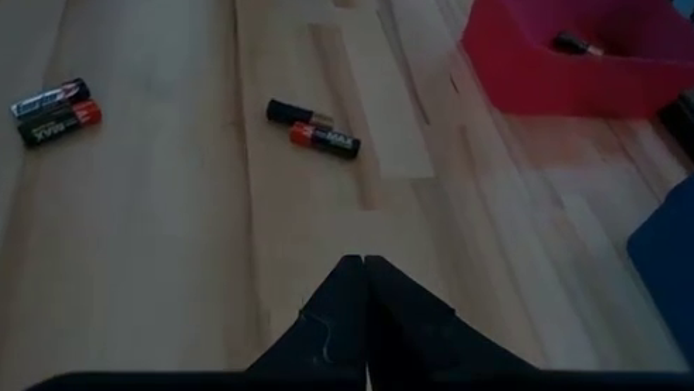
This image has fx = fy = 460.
the surface at (120, 13) range from camera: 36.2 cm.
camera range to the surface at (153, 209): 26.8 cm.
the surface at (399, 92) distance from lens: 38.2 cm.
Euclidean the surface at (37, 179)–the surface at (153, 209): 7.1 cm.
the surface at (415, 316) depth: 7.4 cm.
the surface at (576, 7) depth value: 45.8 cm.
the surface at (580, 362) camera range: 27.5 cm.
